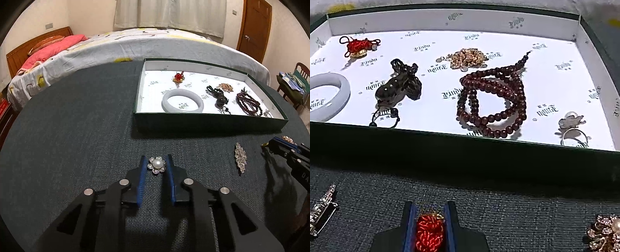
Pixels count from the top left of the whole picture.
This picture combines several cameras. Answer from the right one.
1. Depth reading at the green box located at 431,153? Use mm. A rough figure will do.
149
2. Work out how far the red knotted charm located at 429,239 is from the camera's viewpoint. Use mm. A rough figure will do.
109
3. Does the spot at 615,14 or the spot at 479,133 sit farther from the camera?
spot at 615,14
